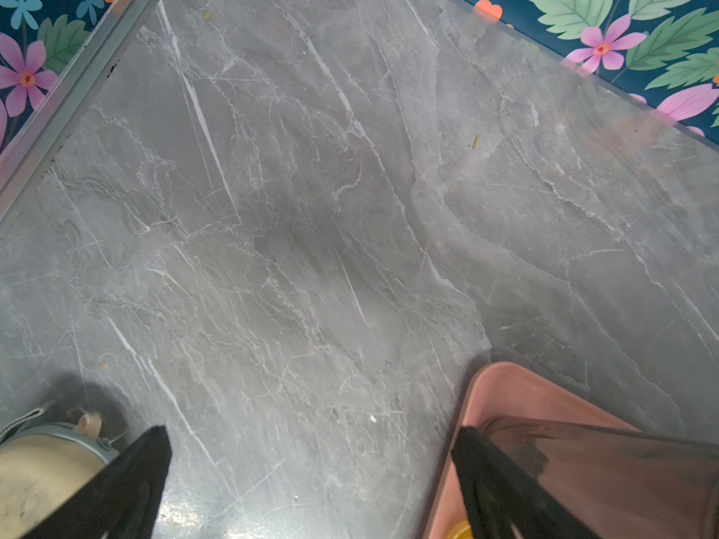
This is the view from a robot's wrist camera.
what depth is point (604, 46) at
Around 38.3 cm.
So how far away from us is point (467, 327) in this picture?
Around 27.4 cm.
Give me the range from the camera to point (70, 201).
Around 19.9 cm.
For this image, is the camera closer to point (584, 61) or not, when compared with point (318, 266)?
No.
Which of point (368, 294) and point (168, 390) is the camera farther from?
Point (368, 294).
